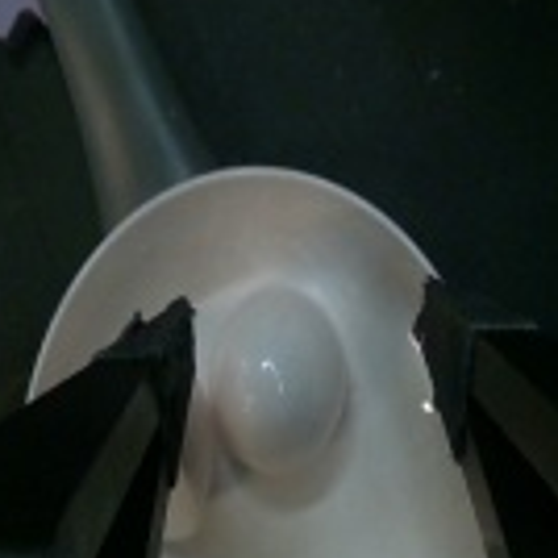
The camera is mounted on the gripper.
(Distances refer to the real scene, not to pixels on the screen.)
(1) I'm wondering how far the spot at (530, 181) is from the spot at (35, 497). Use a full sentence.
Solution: The estimated distance from the spot at (530, 181) to the spot at (35, 497) is 0.18 m.
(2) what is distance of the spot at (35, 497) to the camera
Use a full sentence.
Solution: The range from the camera to the spot at (35, 497) is 0.08 m.
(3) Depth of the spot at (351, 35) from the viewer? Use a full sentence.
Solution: From where the picture was taken, the spot at (351, 35) is about 0.22 m away.
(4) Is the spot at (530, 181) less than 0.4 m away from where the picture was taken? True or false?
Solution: true
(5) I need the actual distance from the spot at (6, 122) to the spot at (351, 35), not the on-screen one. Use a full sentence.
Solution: Taking depth into account, the spot at (6, 122) and the spot at (351, 35) are 0.12 m apart.
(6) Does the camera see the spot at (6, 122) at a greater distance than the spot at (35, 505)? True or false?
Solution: true
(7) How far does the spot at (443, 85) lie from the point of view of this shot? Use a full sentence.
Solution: The camera is separated from the spot at (443, 85) by 0.21 m.
